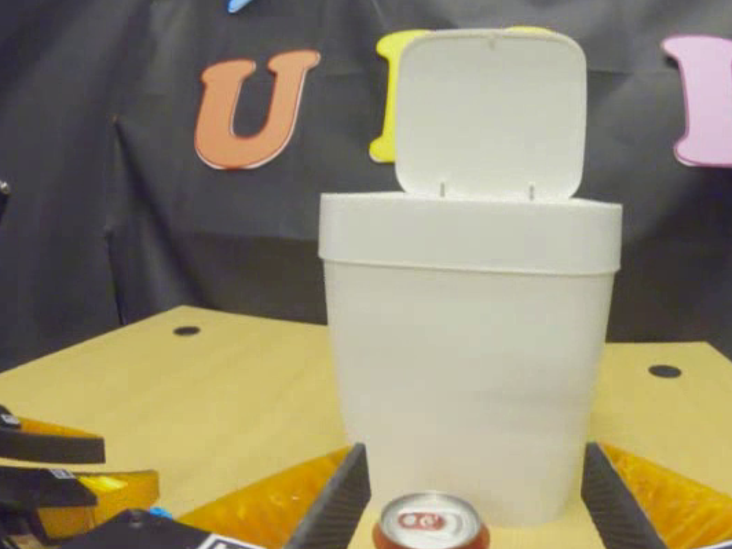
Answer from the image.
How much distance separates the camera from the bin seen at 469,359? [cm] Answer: I'd say 26.8 cm.
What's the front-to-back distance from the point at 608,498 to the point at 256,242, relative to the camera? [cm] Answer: The point at 256,242 sits 80.5 cm further back.
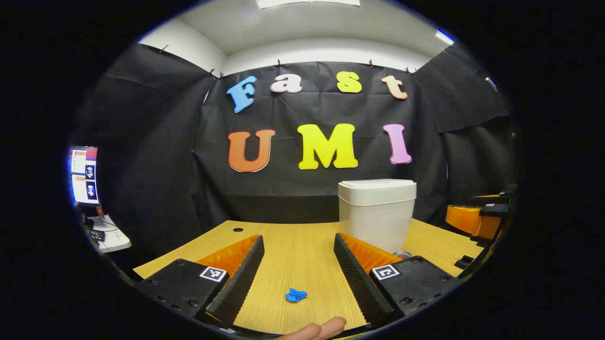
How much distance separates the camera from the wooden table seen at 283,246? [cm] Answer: I'd say 48.8 cm.
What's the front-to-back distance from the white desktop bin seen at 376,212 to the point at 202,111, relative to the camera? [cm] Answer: The point at 202,111 sits 46.3 cm further back.
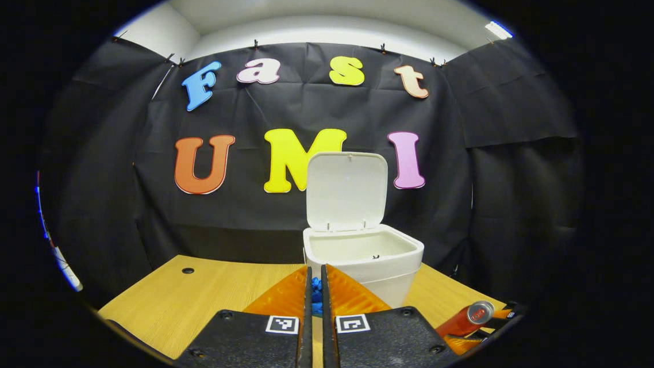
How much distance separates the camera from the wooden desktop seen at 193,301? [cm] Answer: I'd say 29.7 cm.
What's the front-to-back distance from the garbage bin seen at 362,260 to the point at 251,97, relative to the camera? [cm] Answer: The point at 251,97 sits 47.8 cm further back.
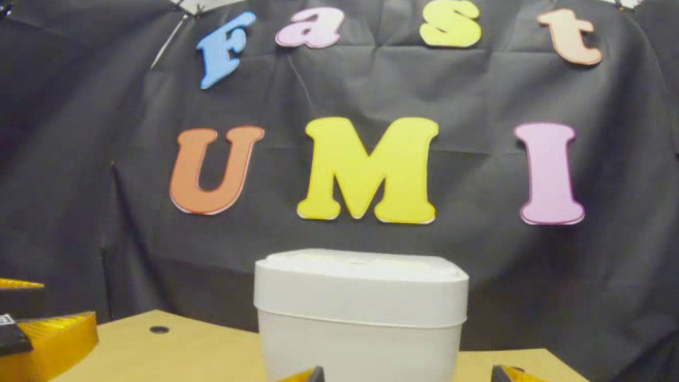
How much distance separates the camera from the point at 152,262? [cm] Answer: I'd say 91.9 cm.
